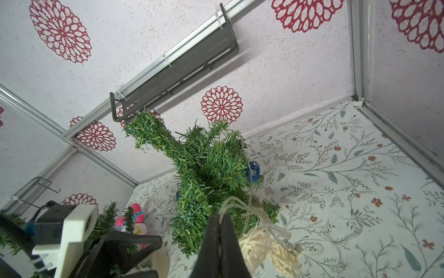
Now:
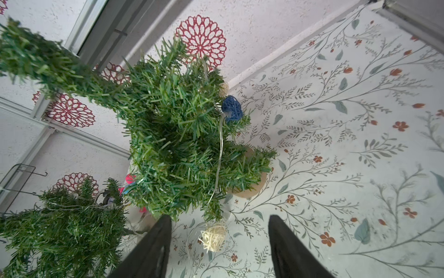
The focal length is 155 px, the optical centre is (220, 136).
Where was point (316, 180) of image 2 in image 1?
[312, 237]
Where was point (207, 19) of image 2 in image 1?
[231, 89]
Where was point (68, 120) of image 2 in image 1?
[91, 143]
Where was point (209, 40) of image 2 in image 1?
[230, 103]
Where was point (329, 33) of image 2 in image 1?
[323, 115]
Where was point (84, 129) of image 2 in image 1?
[102, 153]
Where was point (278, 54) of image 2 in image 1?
[283, 122]
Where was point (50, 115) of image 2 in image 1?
[78, 136]
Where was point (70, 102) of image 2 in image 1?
[100, 129]
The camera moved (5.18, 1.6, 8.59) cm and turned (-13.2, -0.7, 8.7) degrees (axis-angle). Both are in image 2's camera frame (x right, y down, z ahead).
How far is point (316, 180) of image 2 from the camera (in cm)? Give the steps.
In image 1: (312, 237)
Lens distortion: small, but non-square pixels can throw off triangulation
Depth by eye ≈ 29.3 cm
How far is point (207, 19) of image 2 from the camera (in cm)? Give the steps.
In image 1: (231, 89)
Lens distortion: small, but non-square pixels can throw off triangulation
Depth by eye ≈ 45.0 cm
